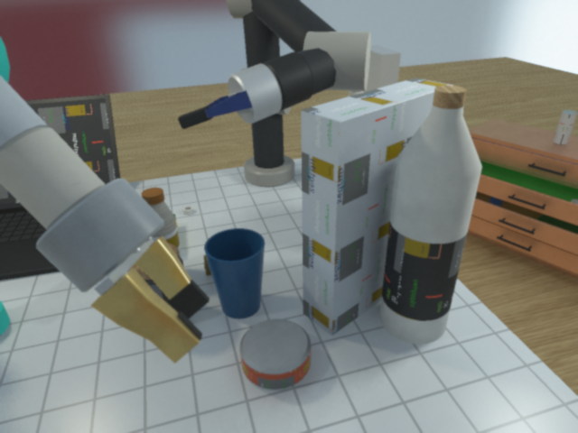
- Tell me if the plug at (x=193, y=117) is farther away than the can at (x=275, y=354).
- yes
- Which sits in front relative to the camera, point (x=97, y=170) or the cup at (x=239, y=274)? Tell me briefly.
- Of point (x=97, y=170) and the cup at (x=239, y=274), nearest the camera position is the cup at (x=239, y=274).
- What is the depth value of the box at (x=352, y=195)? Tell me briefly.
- Looking through the camera, the box at (x=352, y=195) is about 470 mm away.
